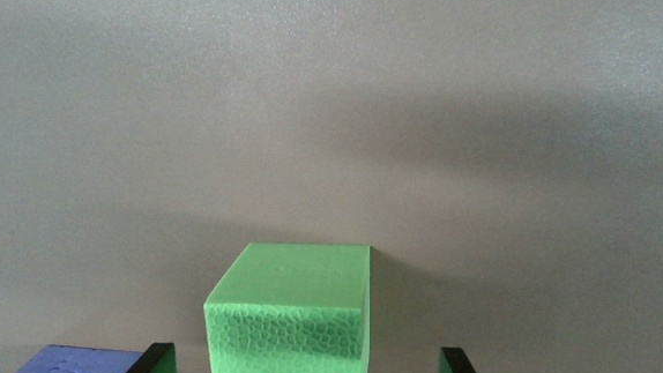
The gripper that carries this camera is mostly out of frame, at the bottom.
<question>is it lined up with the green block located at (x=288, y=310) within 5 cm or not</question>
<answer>Yes</answer>
